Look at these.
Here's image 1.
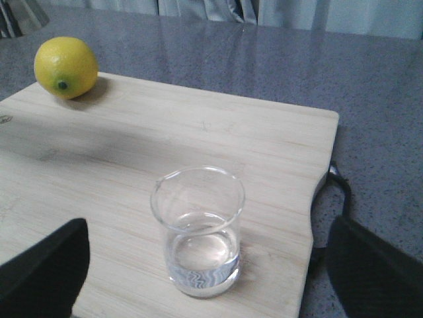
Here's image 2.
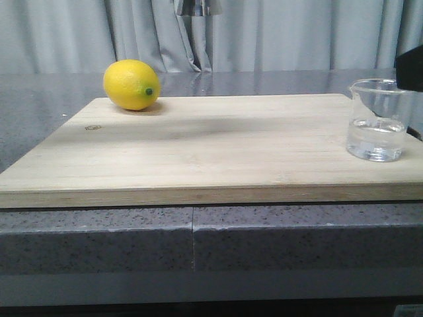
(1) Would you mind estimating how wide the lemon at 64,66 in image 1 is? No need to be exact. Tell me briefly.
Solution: I'd say 71 mm.
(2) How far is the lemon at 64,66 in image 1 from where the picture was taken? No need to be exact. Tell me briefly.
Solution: Roughly 351 mm.
